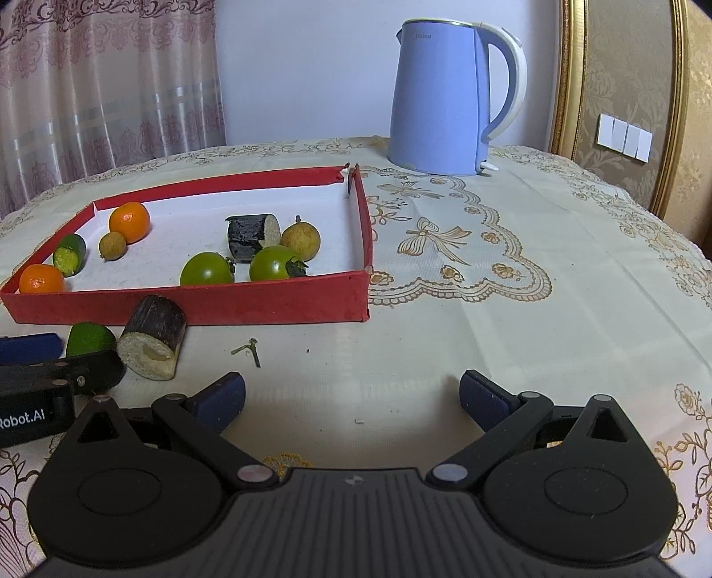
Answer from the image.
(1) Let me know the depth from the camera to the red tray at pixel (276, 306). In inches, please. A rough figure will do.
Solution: ~7in
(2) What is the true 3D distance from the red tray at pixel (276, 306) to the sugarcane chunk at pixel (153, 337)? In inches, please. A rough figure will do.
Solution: ~3in
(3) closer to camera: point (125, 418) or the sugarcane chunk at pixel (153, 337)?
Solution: Point (125, 418)
